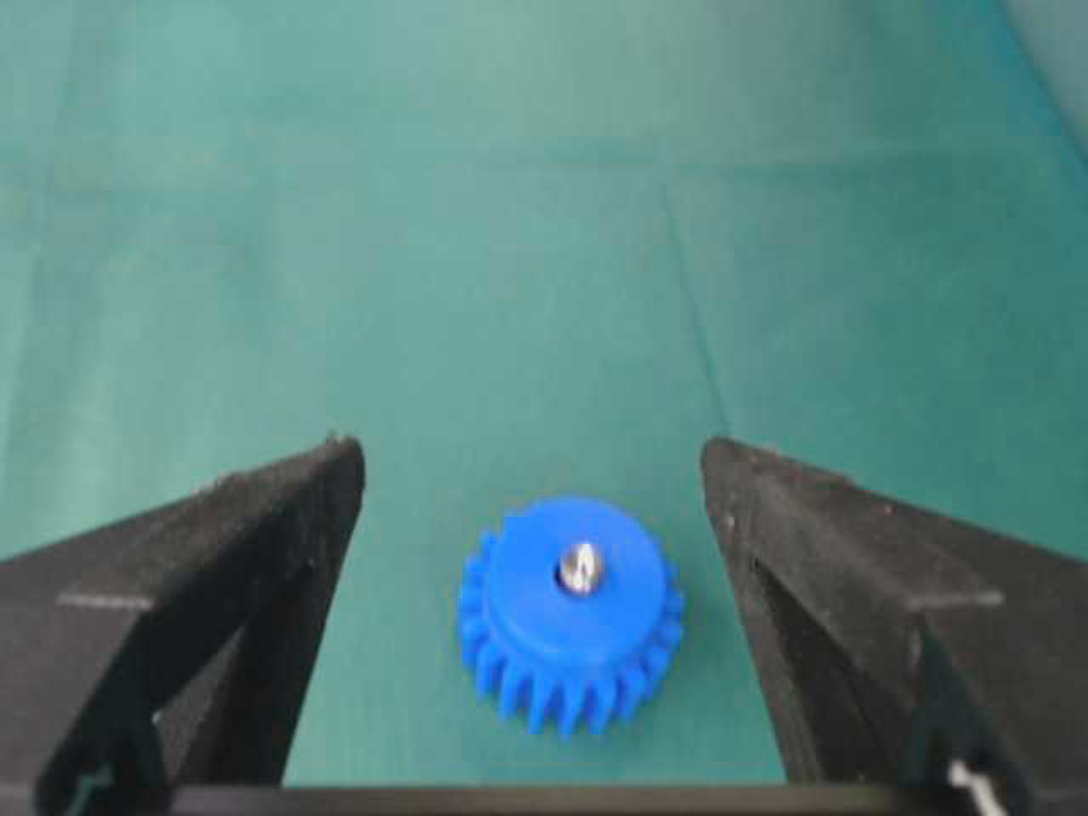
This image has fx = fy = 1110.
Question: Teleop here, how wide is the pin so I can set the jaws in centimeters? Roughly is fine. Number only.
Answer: 1

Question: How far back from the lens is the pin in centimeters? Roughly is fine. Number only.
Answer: 30

